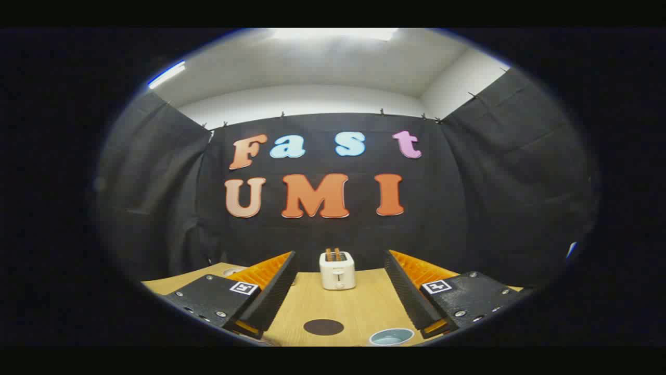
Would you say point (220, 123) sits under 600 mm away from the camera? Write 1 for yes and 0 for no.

0

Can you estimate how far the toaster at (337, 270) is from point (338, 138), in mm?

~889 mm

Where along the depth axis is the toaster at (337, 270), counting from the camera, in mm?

Approximately 621 mm.

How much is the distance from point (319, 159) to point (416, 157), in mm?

My estimate is 675 mm.

